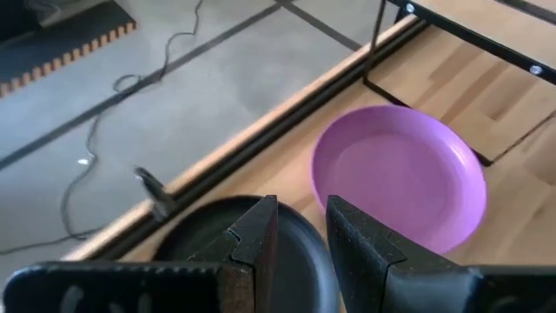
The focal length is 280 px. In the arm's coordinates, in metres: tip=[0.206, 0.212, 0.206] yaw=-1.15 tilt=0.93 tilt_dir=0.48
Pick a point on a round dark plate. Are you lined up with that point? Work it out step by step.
Round dark plate: pixel (306, 291)
Where the gripper would land if lowered vertically: (307, 291)
Error right in the picture ≈ -0.001 m
Error up in the picture ≈ -0.001 m
Picture right, in the arm's axes = (cos(yaw), sin(yaw)) = (cos(-1.15), sin(-1.15)) = (0.408, -0.913)
Picture up, in the arm's axes = (-sin(yaw), cos(yaw)) = (0.913, 0.408)
Move = error right · picture right + error up · picture up = -0.001 · (0.408, -0.913) + (-0.001) · (0.913, 0.408) = (-0.001, 0.001) m
New position = tip + move = (0.206, 0.212) + (-0.001, 0.001) = (0.205, 0.213) m
Length of the move = √((-0.001)² + 0.001²) = 0.001 m
Lined up (within 0.02 m)? 0.001 < 0.02, so yes
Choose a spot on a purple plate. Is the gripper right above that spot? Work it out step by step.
Purple plate: pixel (394, 162)
Where the gripper would land if lowered vertically: (307, 291)
Error right in the picture ≈ 0.120 m
Error up in the picture ≈ 0.150 m
Picture right, in the arm's axes = (cos(yaw), sin(yaw)) = (cos(-1.15), sin(-1.15)) = (0.408, -0.913)
Picture up, in the arm's axes = (-sin(yaw), cos(yaw)) = (0.913, 0.408)
Move = error right · picture right + error up · picture up = 0.120 · (0.408, -0.913) + 0.150 · (0.913, 0.408) = (0.186, -0.048) m
New position = tip + move = (0.206, 0.212) + (0.186, -0.048) = (0.392, 0.164) m
Length of the move = √(0.186² + (-0.048)²) = 0.192 m
Lined up (within 0.02 m)? 0.192 ≥ 0.02, so no
